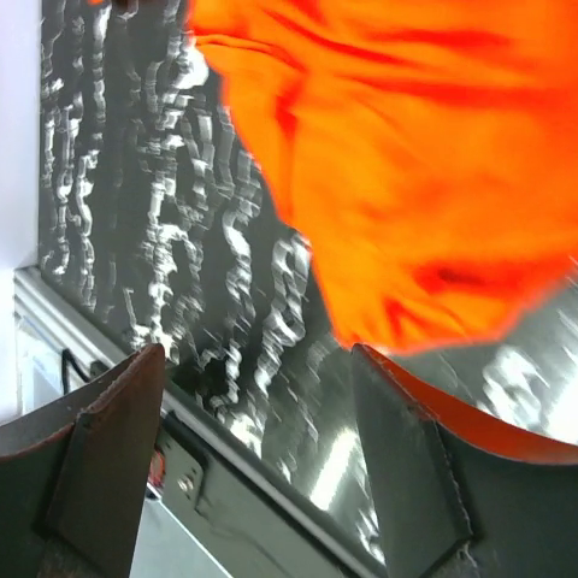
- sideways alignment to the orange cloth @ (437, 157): 9.3 cm right
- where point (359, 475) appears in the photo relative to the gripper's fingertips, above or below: below
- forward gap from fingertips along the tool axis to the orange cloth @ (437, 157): 12.8 cm
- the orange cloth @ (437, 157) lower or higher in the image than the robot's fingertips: higher
